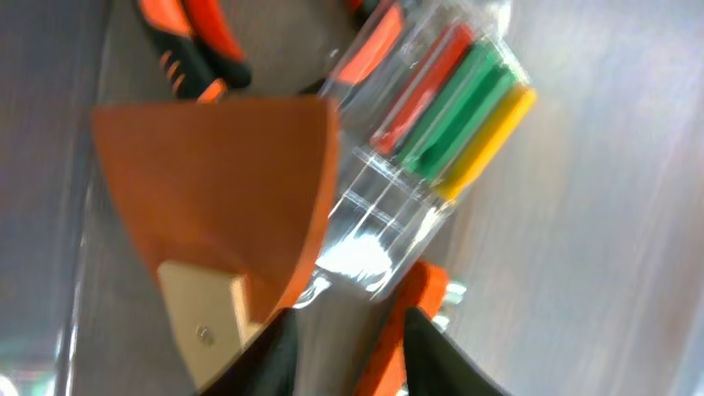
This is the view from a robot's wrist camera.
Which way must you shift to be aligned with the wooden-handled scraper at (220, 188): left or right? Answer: left
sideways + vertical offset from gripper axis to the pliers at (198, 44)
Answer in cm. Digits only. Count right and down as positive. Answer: (-5, -7)
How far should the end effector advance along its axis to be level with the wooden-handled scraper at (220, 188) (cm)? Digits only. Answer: 3
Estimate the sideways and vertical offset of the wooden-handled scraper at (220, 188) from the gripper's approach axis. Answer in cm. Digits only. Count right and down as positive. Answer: (-4, -3)
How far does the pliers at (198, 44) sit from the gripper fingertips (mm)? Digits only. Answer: 106
